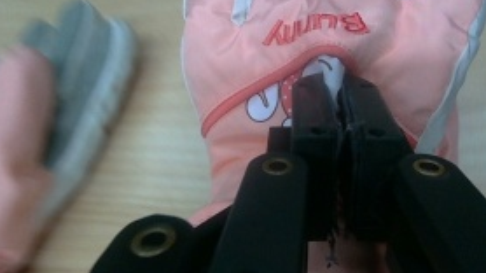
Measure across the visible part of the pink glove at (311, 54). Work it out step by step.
True size ~ 9.8 cm
Edges: (184, 63), (477, 44)
Size in the image = sqrt((477 - 184)**2 + (63 - 44)**2) = 294 px
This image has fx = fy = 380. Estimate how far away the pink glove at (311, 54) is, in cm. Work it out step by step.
Depth = focal length * true size / size in the image = 380 * 9.8 / 294 = 12.7 cm
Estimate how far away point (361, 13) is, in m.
0.122
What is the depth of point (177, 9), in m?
0.261
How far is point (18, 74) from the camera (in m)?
0.182
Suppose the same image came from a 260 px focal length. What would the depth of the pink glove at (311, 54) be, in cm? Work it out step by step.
Depth = focal length * true size / size in the image = 260 * 9.8 / 294 = 8.7 cm
